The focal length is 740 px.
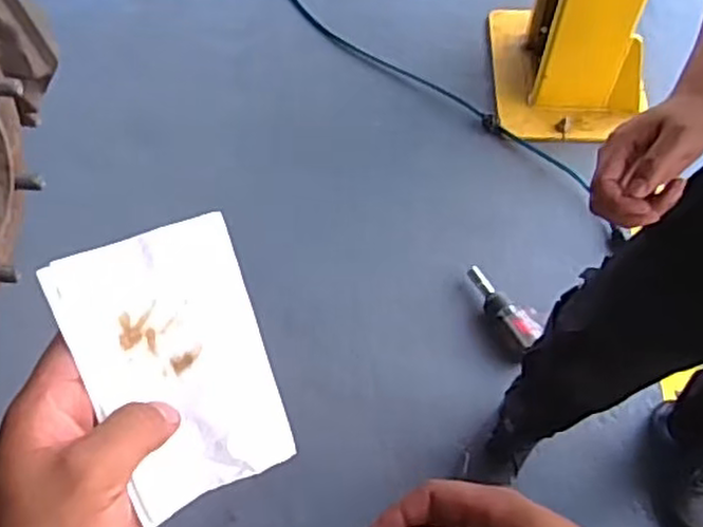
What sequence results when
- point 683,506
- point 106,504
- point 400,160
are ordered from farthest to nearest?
point 400,160 → point 683,506 → point 106,504

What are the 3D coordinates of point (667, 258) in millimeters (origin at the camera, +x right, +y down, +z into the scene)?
(382, -6, 889)

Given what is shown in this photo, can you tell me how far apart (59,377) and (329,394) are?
1301 mm

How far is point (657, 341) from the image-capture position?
962 millimetres

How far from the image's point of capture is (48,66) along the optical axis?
52.0 cm

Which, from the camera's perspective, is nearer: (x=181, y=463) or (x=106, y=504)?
(x=106, y=504)

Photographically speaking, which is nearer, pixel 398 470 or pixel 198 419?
pixel 198 419

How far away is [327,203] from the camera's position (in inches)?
71.76

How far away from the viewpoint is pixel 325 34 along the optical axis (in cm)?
212.9

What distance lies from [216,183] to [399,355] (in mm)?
634

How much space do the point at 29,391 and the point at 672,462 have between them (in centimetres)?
140.4

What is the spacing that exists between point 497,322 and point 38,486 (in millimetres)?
1396

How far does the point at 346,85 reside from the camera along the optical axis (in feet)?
6.68

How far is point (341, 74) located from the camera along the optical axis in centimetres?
205.5

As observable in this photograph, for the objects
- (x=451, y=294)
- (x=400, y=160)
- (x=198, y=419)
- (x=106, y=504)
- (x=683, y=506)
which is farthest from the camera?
(x=400, y=160)

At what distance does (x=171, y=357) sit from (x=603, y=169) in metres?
0.39

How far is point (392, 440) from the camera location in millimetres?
1551

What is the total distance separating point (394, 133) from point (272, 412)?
1639 millimetres

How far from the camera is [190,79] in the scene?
1983mm

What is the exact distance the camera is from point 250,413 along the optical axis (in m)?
0.36

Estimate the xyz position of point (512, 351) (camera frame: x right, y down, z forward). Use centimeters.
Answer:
(34.1, 18.6, 156.0)

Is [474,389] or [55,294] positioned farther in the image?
[474,389]

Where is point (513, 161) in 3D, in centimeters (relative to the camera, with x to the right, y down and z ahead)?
(41.4, -26.2, 188.5)
